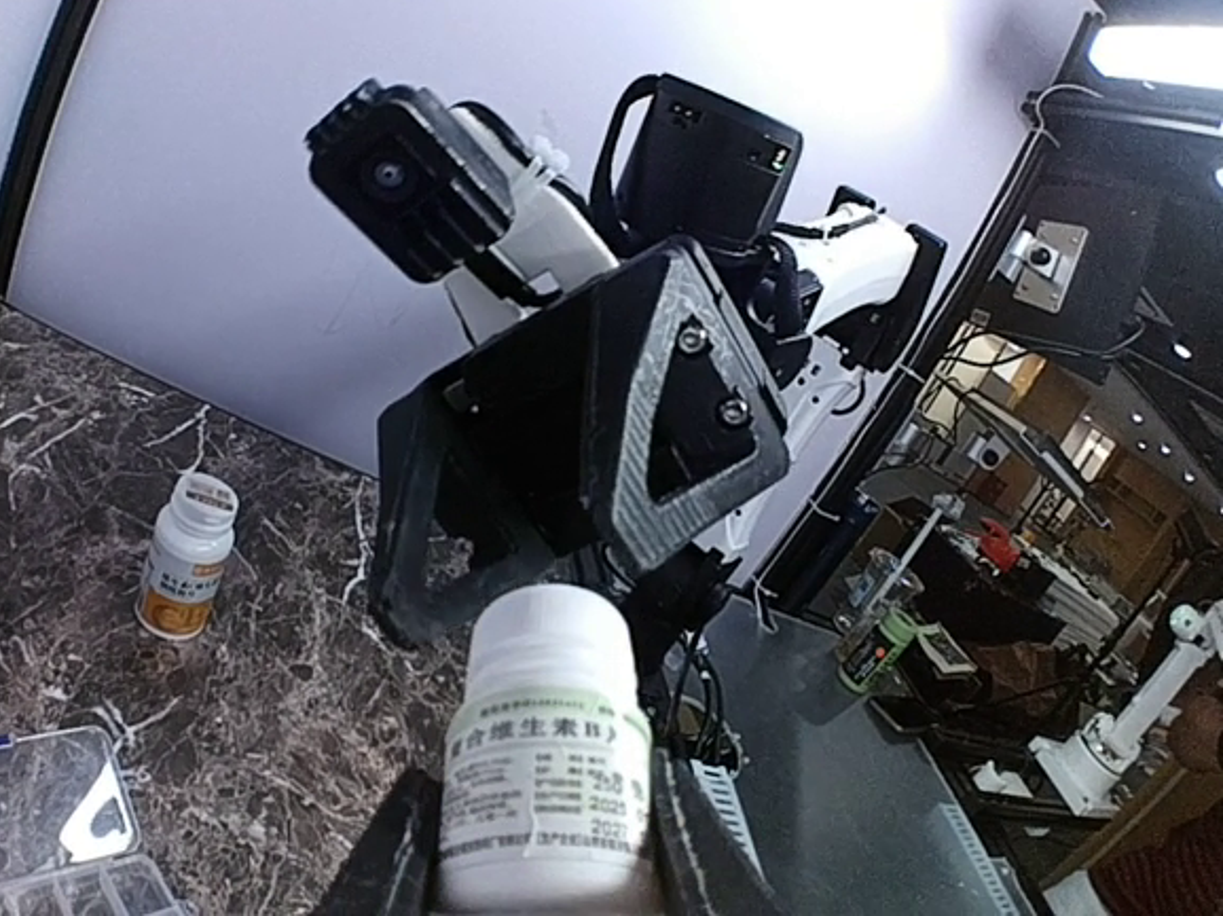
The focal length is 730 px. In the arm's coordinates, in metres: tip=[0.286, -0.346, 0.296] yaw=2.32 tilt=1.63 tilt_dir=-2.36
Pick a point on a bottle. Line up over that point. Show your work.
Bottle: at (549, 737)
Going straight down, the gripper lands at: (545, 797)
Gap right in the image ~ -0.008 m
Gap up in the image ~ -0.005 m, after correcting for the viewing angle (in raw pixels, the point is above the landing spot)
Image right, in the arm's axes = (cos(yaw), sin(yaw)) = (cos(2.32), sin(2.32)) = (-0.681, 0.732)
Image up, in the arm's axes = (-sin(yaw), cos(yaw)) = (-0.732, -0.681)
Move = gap right * image right + gap up * image up = -0.008 * (-0.681, 0.732) + (-0.005) * (-0.732, -0.681) = (0.009, -0.002) m
Target = tip + move = (0.286, -0.346) + (0.009, -0.002) = (0.295, -0.348) m
Distance to move = sqrt(0.009**2 + (-0.002)**2) = 0.009 m
Lined up already (within 0.02 m)? 0.009 < 0.02, so yes
